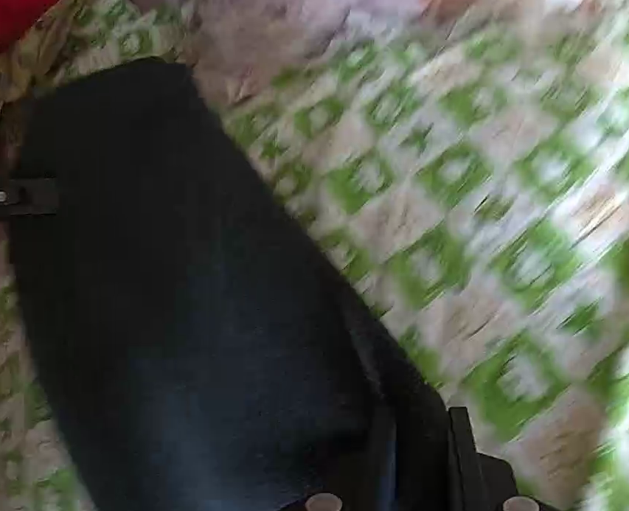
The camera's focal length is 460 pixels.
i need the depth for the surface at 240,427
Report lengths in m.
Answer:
approx. 0.138 m
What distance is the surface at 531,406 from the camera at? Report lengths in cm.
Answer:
approx. 18.0 cm
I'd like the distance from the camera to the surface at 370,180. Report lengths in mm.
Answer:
approx. 286 mm
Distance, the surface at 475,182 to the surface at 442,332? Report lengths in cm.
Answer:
approx. 9.7 cm
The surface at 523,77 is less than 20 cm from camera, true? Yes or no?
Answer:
no
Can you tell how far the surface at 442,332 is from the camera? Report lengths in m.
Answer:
approx. 0.217 m
